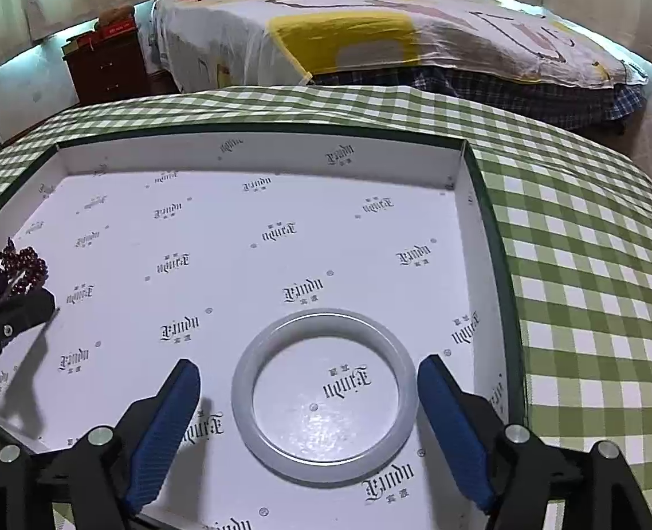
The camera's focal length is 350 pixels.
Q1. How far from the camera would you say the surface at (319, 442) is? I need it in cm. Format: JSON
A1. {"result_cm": 11.2}

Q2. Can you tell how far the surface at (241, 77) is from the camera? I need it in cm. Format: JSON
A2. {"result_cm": 46.8}

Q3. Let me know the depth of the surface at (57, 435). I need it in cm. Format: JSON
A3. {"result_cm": 10.5}

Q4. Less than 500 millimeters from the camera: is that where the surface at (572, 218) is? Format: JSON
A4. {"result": true}

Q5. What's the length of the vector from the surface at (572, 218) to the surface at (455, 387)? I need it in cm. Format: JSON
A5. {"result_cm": 18.1}

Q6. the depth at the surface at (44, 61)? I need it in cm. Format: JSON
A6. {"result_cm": 139.6}

